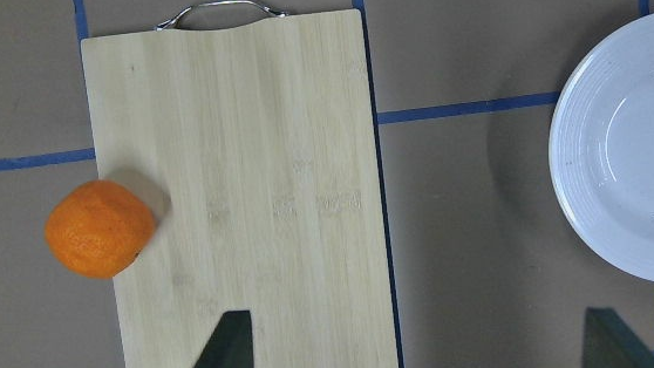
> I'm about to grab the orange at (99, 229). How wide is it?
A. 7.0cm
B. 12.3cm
A
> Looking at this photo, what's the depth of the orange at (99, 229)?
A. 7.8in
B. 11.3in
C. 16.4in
C
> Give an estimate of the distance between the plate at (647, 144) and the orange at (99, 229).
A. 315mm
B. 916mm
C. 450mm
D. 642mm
C
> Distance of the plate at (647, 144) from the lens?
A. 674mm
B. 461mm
B
